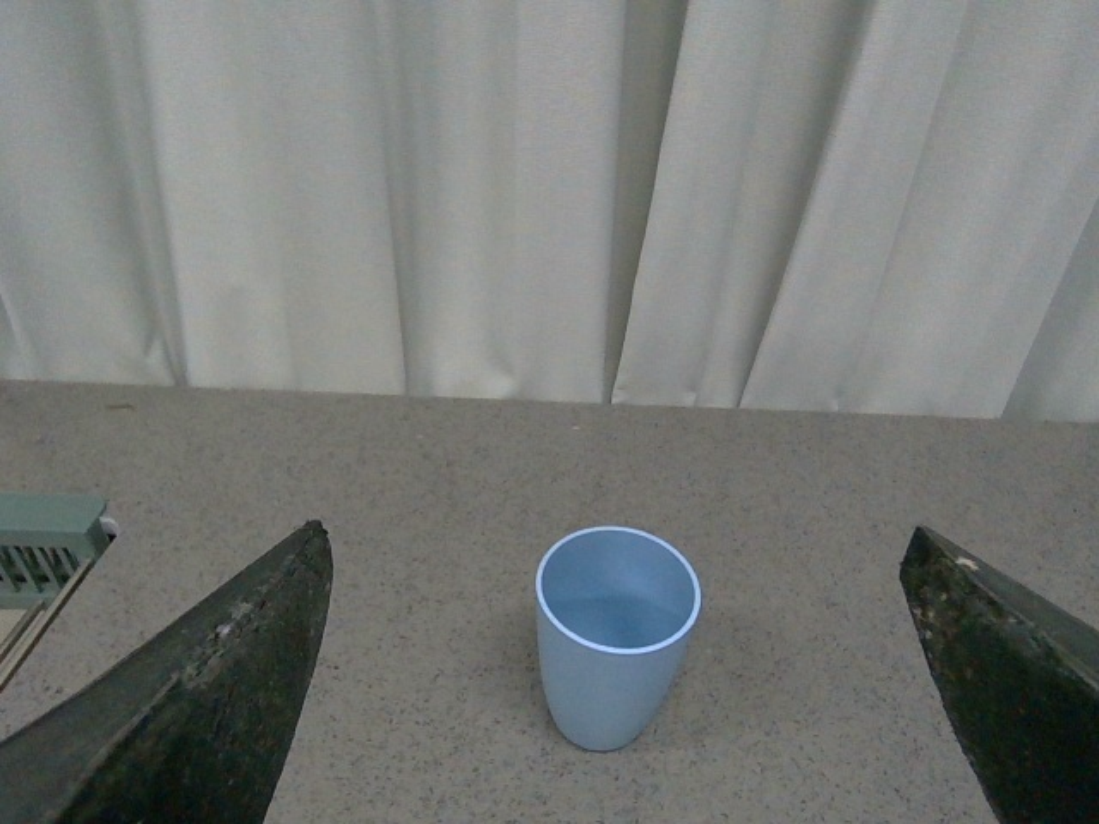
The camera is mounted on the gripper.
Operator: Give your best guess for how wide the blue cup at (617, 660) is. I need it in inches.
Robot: About 2.8 inches.
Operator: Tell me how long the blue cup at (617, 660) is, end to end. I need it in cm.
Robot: My estimate is 11.7 centimetres.
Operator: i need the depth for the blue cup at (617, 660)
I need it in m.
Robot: The depth is 0.299 metres.
